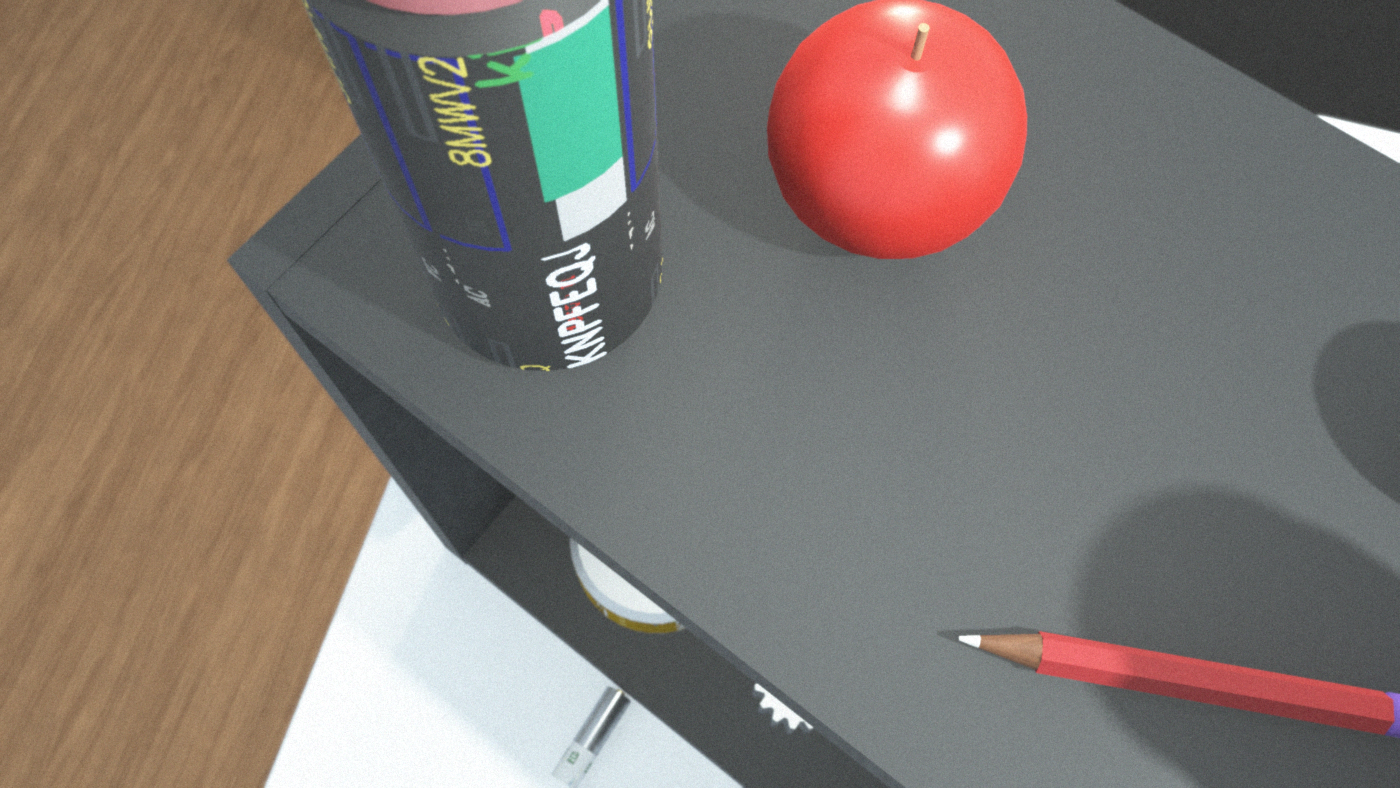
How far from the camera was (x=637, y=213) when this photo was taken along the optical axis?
0.261 metres

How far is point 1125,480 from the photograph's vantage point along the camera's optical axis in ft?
0.989

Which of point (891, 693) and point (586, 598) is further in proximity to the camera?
point (586, 598)

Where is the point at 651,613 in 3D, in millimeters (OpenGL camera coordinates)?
(-23, -104, -551)

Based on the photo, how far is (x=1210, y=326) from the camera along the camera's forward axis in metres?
0.318

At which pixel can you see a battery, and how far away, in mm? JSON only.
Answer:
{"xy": [591, 737], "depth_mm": 564}

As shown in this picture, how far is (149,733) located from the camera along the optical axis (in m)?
1.392

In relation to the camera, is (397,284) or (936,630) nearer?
(936,630)

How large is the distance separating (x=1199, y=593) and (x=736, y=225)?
0.510 ft

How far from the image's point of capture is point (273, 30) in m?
1.786

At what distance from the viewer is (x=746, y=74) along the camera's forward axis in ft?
1.144

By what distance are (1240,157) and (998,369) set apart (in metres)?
0.103

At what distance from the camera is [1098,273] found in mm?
324

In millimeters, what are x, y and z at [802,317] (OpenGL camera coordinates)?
(28, 21, -318)

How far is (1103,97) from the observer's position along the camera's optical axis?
347mm

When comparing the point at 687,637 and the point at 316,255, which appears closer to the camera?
the point at 316,255

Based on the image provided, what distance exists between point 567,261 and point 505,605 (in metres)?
0.381

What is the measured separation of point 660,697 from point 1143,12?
2.405ft
